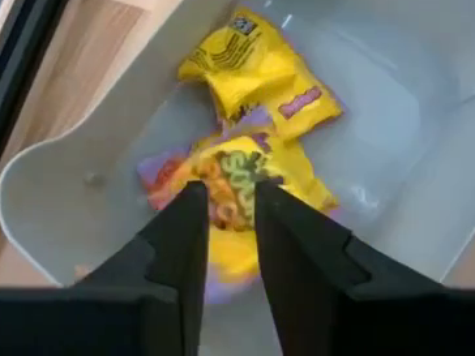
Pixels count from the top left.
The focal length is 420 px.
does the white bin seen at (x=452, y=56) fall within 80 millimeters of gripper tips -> no
